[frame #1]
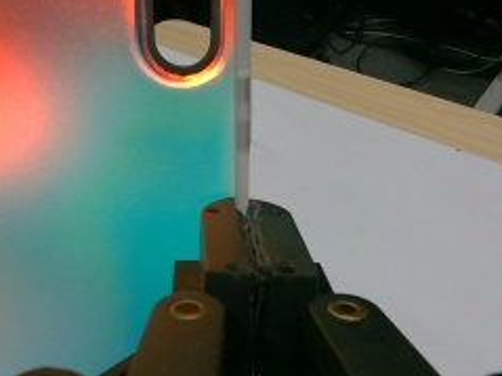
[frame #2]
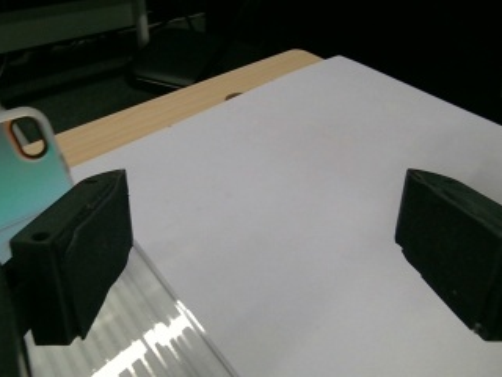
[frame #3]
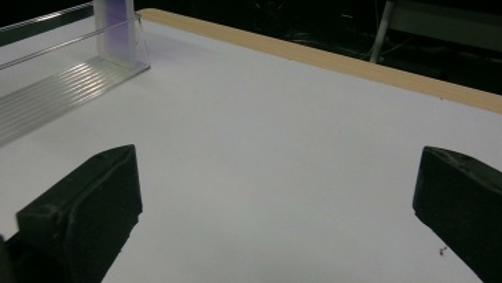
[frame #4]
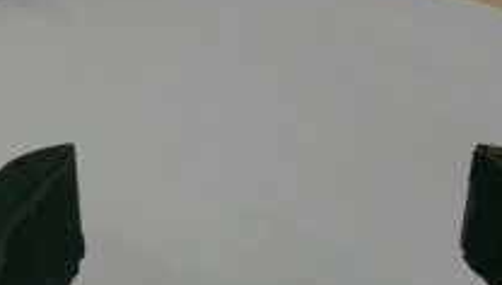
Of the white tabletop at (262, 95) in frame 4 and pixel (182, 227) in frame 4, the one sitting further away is the white tabletop at (262, 95) in frame 4.
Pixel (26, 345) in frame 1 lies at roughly 94 mm from the camera.
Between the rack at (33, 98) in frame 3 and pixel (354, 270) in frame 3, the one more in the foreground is pixel (354, 270) in frame 3.
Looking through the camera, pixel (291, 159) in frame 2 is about 422 mm away.
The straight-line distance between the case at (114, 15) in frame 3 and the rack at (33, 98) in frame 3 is 143 mm.
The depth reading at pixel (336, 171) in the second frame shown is 415 mm.
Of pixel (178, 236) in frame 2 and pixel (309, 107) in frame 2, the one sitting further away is pixel (309, 107) in frame 2.
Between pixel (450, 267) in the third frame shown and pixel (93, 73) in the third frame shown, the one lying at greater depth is pixel (93, 73) in the third frame shown.
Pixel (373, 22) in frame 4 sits 333 mm from the camera.
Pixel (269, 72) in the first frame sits 505 mm from the camera.
